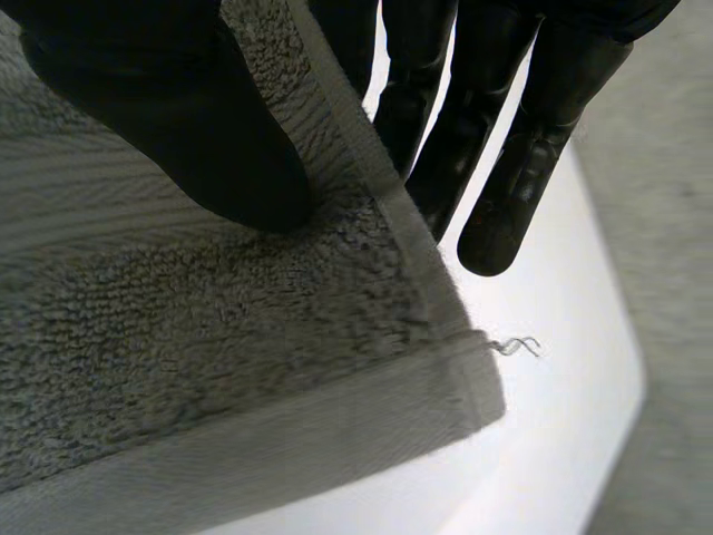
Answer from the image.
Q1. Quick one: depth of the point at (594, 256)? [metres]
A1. I'd estimate 0.562 metres.

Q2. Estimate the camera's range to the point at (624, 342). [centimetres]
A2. Depth: 57.7 centimetres.

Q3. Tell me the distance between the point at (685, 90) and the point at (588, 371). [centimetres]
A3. My estimate is 33.9 centimetres.

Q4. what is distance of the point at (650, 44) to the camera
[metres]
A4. 0.506 metres or so.

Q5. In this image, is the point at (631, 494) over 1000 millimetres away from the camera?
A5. no

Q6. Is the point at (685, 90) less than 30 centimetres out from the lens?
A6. no

